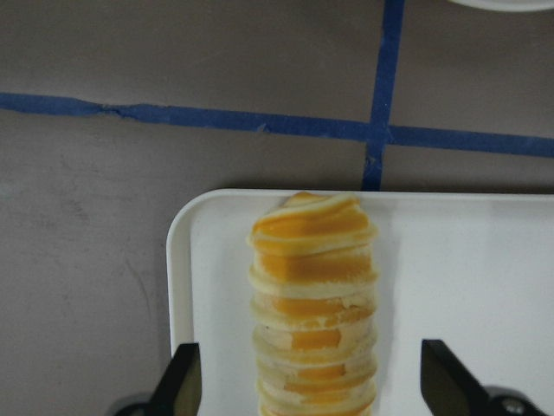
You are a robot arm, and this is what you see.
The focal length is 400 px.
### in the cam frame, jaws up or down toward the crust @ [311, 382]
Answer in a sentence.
That's a move down.

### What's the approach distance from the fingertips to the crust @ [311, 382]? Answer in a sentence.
That'd be 3.6 cm.

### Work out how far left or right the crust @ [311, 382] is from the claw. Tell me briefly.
Best guess: 0.4 cm right.

